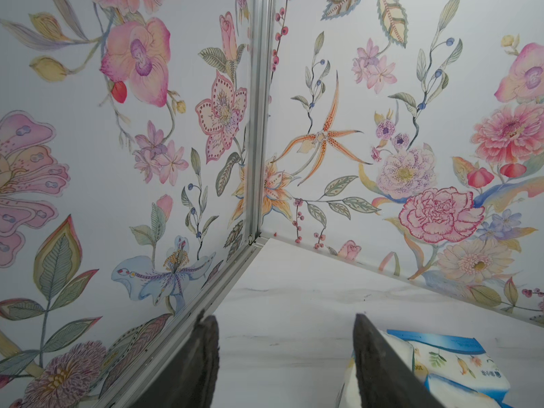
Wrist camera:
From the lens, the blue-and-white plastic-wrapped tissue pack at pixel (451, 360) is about 10.9 in away.
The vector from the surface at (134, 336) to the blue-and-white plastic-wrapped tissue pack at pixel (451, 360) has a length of 18.1 in.
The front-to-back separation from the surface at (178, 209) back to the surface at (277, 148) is 6.9 in.
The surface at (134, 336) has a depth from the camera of 15.2 in.
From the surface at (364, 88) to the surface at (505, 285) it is 20.1 in.
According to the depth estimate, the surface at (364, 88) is 18.2 in from the camera.
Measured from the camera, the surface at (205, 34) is 14.4 in away.
